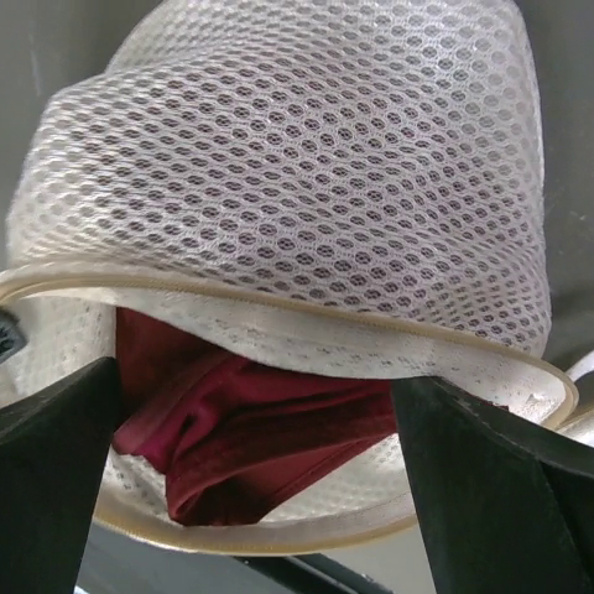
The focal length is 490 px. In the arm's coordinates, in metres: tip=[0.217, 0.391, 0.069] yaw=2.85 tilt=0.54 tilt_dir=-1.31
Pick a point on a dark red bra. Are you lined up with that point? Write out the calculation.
Dark red bra: pixel (244, 441)
Where the gripper would land: (255, 366)
Offset right in the picture: about 0.002 m
Offset up in the picture: about -0.015 m
Picture right, in the arm's axes = (cos(yaw), sin(yaw)) = (cos(2.85), sin(2.85)) = (-0.958, 0.287)
Picture up, in the arm's axes = (-sin(yaw), cos(yaw)) = (-0.287, -0.958)
Move = offset right * picture right + offset up * picture up = 0.002 * (-0.958, 0.287) + (-0.015) * (-0.287, -0.958) = (0.002, 0.015) m
New position = tip + move = (0.217, 0.391) + (0.002, 0.015) = (0.219, 0.406) m
Distance to move = sqrt(0.002^2 + 0.015^2) = 0.015 m
Lined up (within 0.02 m)? 0.015 < 0.02, so yes
